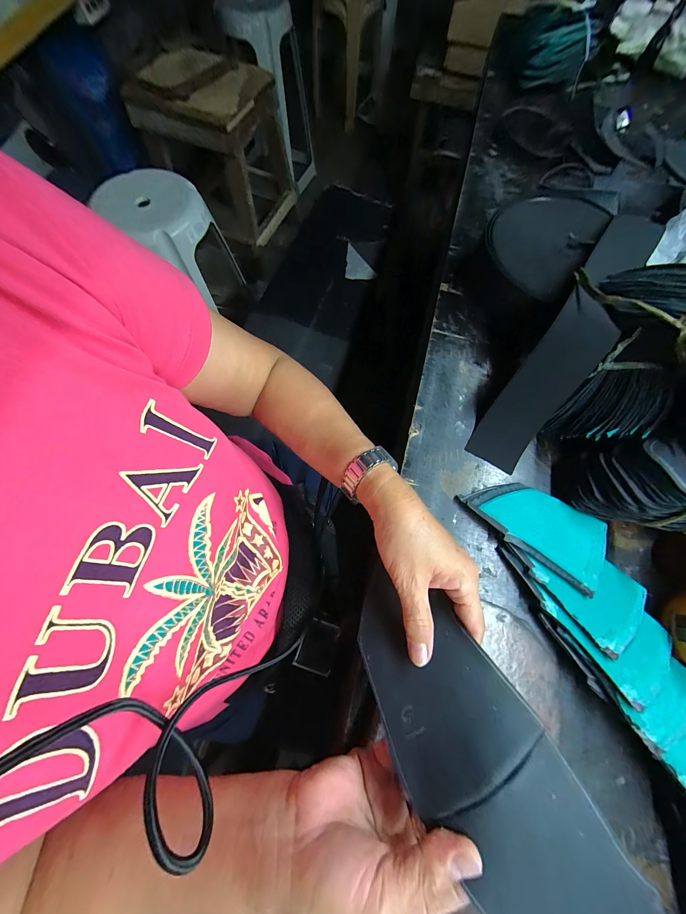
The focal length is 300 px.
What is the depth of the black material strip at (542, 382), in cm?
35.1
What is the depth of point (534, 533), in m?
0.330
